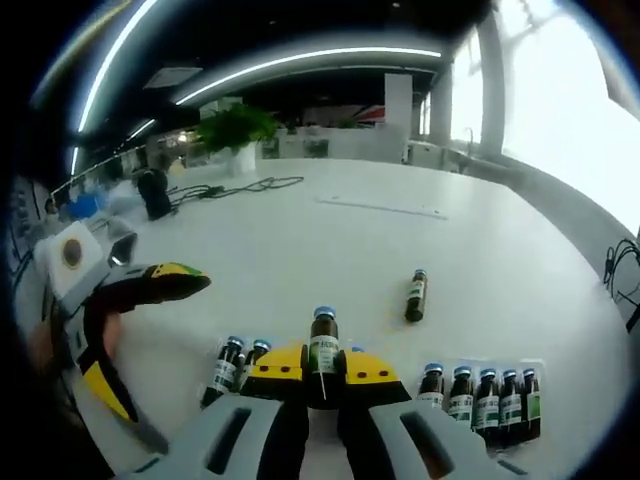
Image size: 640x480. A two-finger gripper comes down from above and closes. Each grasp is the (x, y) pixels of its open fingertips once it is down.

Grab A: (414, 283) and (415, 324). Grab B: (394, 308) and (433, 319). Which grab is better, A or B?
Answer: B

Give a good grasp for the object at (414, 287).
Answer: [[399, 290], [434, 298]]

